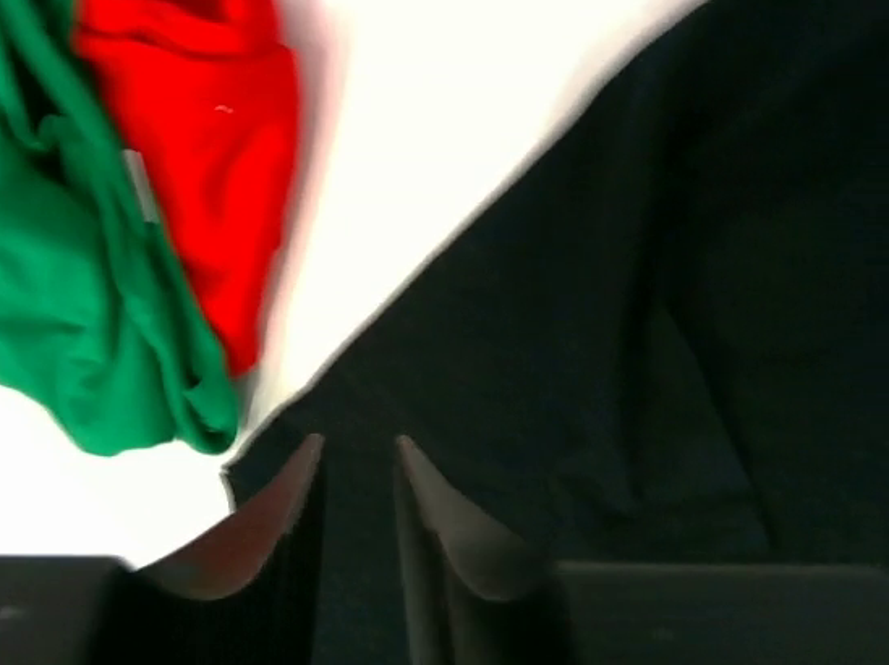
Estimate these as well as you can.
1. In which horizontal direction in the image should the gripper be moved to increase its clearance from the red t-shirt at (x=193, y=63)?
right
2. Would the fingertips end up beyond the red t-shirt at (x=193, y=63) if the gripper moved forward exactly 30 cm? Return a boolean.
true
